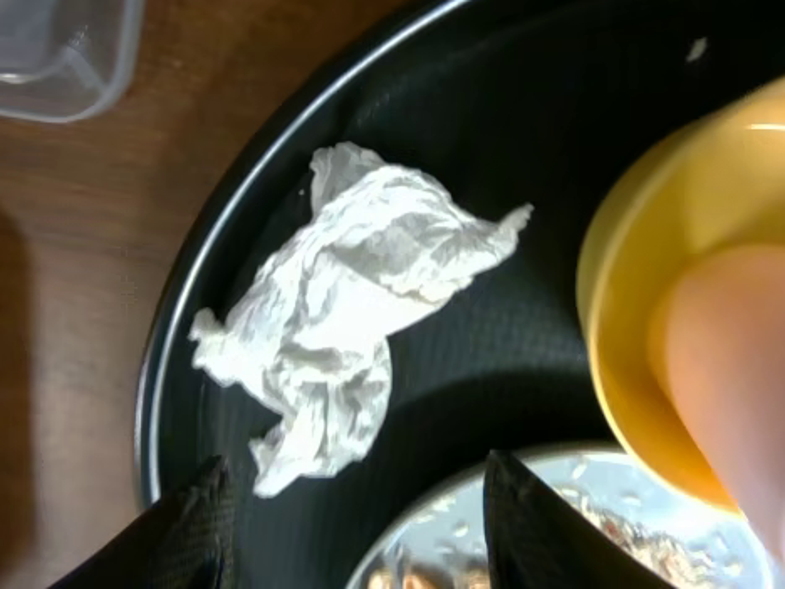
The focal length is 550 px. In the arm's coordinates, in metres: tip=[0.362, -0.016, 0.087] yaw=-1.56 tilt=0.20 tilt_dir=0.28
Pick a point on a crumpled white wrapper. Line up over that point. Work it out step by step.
Crumpled white wrapper: pixel (354, 312)
Where the gripper would land: (373, 340)
Error right in the image ≈ -0.005 m
Error up in the image ≈ 0.010 m
Image right, in the arm's axes = (cos(yaw), sin(yaw)) = (cos(-1.56), sin(-1.56)) = (0.011, -1.000)
Image up, in the arm's axes = (-sin(yaw), cos(yaw)) = (1.000, 0.011)
Move = error right · image right + error up · image up = -0.005 · (0.011, -1.000) + 0.010 · (1.000, 0.011) = (0.010, 0.005) m
Target = tip + move = (0.362, -0.016) + (0.010, 0.005) = (0.372, -0.011) m
Distance to move = √(0.010² + 0.005²) = 0.011 m
Lined up already (within 0.02 m)? 0.011 < 0.02, so yes
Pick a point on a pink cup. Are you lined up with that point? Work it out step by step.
Pink cup: pixel (782, 371)
Where the gripper would land: (373, 340)
Error right in the image ≈ 0.084 m
Error up in the image ≈ 0.014 m, after correcting for the viewing angle (in raw pixels, the point is below the landing spot)
Image right, in the arm's axes = (cos(yaw), sin(yaw)) = (cos(-1.56), sin(-1.56)) = (0.011, -1.000)
Image up, in the arm's axes = (-sin(yaw), cos(yaw)) = (1.000, 0.011)
Move = error right · image right + error up · image up = 0.084 · (0.011, -1.000) + 0.014 · (1.000, 0.011) = (0.015, -0.084) m
Target = tip + move = (0.362, -0.016) + (0.015, -0.084) = (0.377, -0.100) m
Distance to move = √(0.015² + (-0.084)²) = 0.085 m
Lined up (within 0.02 m)? 0.085 ≥ 0.02, so no
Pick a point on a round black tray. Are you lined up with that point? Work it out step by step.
Round black tray: pixel (530, 101)
Where the gripper would land: (373, 340)
Error right in the image ≈ 0.046 m
Error up in the image ≈ 0.070 m
Image right, in the arm's axes = (cos(yaw), sin(yaw)) = (cos(-1.56), sin(-1.56)) = (0.011, -1.000)
Image up, in the arm's axes = (-sin(yaw), cos(yaw)) = (1.000, 0.011)
Move = error right · image right + error up · image up = 0.046 · (0.011, -1.000) + 0.070 · (1.000, 0.011) = (0.071, -0.045) m
Target = tip + move = (0.362, -0.016) + (0.071, -0.045) = (0.433, -0.061) m
Distance to move = √(0.071² + (-0.045)²) = 0.084 m
Lined up (within 0.02 m)? 0.084 ≥ 0.02, so no
